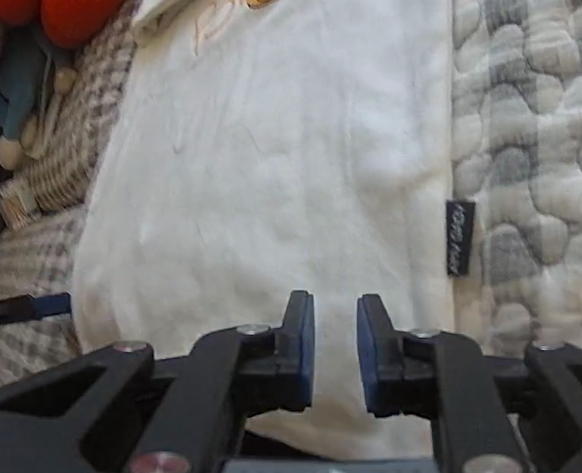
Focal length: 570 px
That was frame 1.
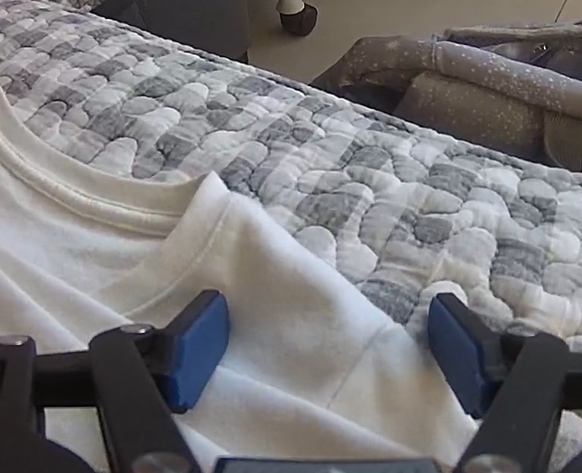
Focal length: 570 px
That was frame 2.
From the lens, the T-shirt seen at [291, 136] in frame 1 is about 26.9 cm away.
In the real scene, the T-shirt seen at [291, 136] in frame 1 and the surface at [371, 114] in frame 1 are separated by 5.4 cm, point to point.
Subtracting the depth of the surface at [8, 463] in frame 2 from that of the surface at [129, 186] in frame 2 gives 15.0 cm.
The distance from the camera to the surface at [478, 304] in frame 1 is 17.8 cm.
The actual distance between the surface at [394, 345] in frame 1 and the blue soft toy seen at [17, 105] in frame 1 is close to 93.1 cm.
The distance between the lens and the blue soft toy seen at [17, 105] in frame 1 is 86.4 cm.
